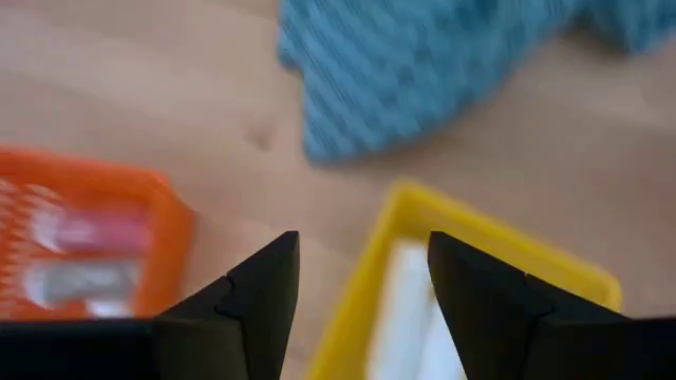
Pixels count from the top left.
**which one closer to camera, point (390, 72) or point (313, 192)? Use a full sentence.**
Point (390, 72) and point (313, 192) differ in depth, and the closer of them is point (390, 72).

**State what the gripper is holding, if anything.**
Nothing; it looks empty.

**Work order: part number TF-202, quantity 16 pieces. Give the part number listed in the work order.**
TF-202

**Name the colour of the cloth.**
The cloth is blue.

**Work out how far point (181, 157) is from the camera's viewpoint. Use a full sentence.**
The camera sees point (181, 157) at a depth of 23.0 cm.

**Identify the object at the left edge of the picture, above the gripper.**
It is an orange basket with a few items inside.

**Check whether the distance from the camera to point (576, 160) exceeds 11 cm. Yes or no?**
yes

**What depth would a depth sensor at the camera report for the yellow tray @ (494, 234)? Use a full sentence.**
The z-distance from the camera to the yellow tray @ (494, 234) is 16.1 cm.

